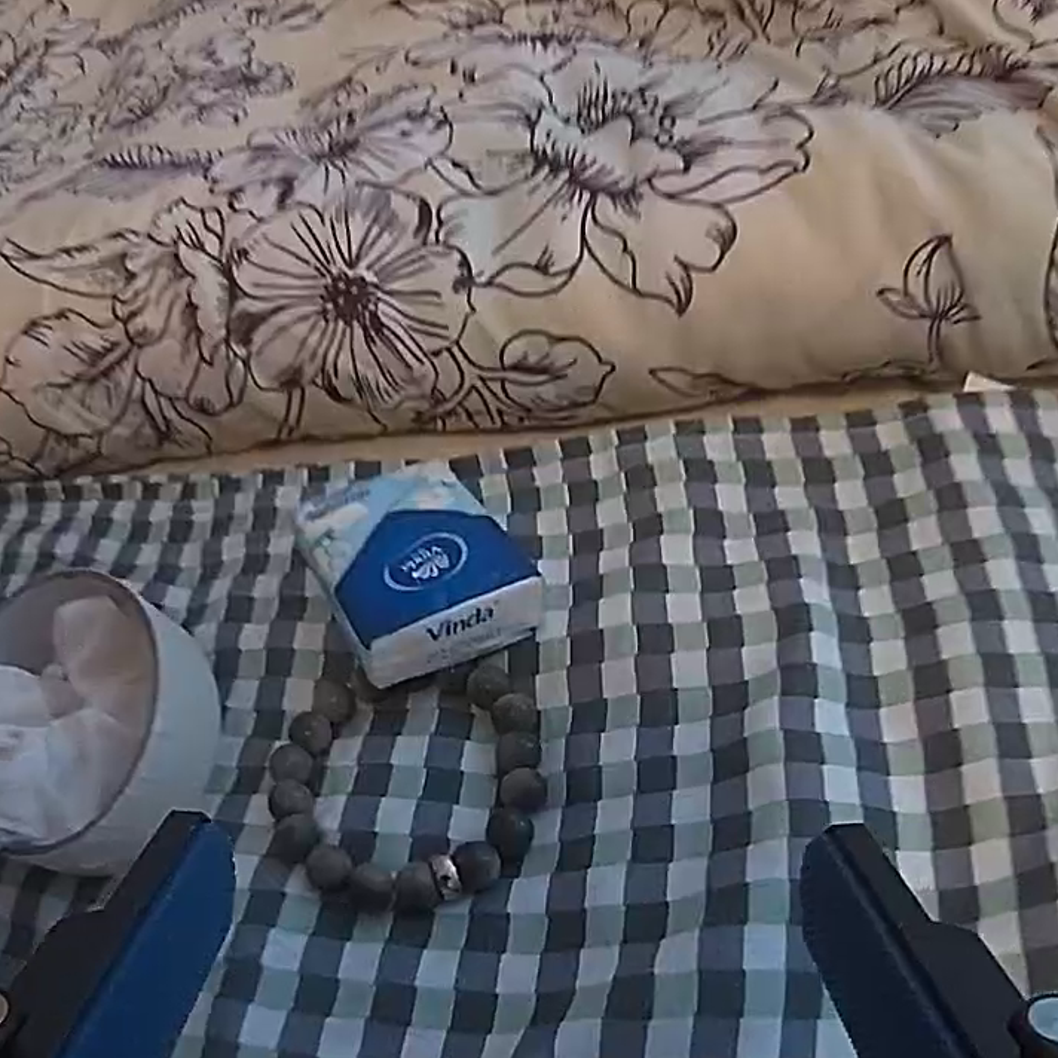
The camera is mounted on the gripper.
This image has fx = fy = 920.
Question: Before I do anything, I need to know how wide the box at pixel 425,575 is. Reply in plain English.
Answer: Approximately 53 mm.

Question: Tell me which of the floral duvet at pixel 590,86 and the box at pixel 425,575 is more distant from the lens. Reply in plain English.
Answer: My answer is the floral duvet.

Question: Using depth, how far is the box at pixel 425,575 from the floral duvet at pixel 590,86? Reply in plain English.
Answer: About 203 mm apart.

